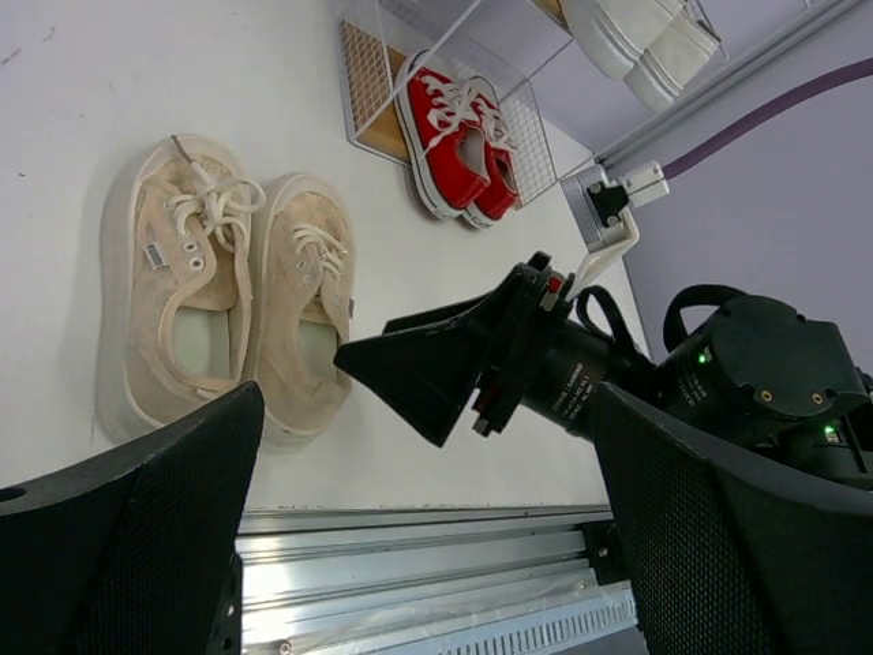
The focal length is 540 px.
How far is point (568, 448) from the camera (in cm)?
67.4
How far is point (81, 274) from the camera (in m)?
0.370
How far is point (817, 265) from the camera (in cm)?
84.9
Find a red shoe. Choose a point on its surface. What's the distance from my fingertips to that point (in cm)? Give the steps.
Where the fingertips would meet: at (425, 396), depth ≈ 14.9 cm
Red shoe: at (444, 135), depth ≈ 62.5 cm
Ahead = object depth − fingertip depth = 62.5 − 14.9 = 47.6 cm
Right of the fingertips ≈ 1.0 cm
Down from the fingertips ≈ -24.6 cm
Straight-line distance = √(ahead² + right² + down²) = √(47.6² + 1.0² + (-24.6)²) = 53.6 cm
